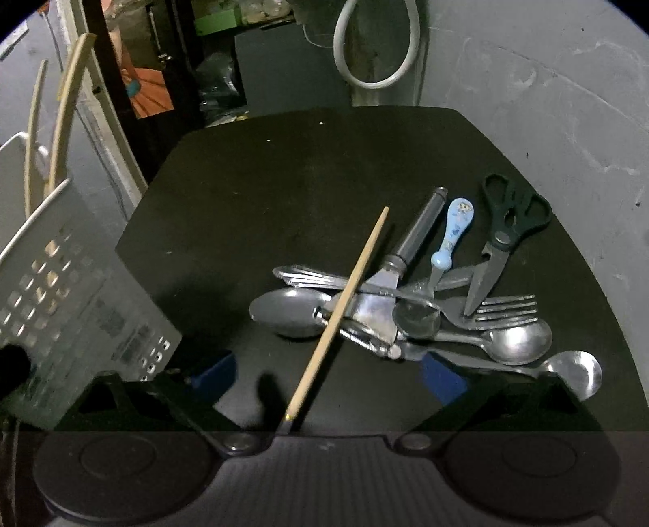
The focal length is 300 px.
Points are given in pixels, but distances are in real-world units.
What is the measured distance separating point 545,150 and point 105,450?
0.401 meters

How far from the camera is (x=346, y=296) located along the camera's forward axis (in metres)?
0.193

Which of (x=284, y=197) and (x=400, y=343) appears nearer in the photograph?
(x=400, y=343)

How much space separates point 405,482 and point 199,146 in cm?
46.7

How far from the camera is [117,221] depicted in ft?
2.816

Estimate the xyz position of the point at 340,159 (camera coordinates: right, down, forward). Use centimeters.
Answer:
(1.4, -14.1, 32.4)

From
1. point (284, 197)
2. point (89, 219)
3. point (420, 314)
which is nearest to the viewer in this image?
point (89, 219)

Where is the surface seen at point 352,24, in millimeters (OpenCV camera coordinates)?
(56, -600, 507)

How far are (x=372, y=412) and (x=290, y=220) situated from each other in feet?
0.578

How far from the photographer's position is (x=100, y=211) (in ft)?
2.643

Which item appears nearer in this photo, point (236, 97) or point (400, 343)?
point (400, 343)

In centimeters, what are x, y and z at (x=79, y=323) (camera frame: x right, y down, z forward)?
(-12.2, 2.0, 11.0)

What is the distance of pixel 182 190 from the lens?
1.041 ft

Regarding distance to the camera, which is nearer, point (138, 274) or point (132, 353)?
point (132, 353)

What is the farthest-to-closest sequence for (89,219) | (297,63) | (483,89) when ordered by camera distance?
(297,63) → (483,89) → (89,219)

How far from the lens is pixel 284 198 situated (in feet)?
0.936

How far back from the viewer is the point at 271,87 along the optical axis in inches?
36.18

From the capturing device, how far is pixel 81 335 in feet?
0.367

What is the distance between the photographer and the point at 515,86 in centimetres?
26.1

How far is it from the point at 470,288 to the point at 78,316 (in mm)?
239

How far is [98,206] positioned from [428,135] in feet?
3.361

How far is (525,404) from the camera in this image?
63 mm

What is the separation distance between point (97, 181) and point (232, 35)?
1314 mm
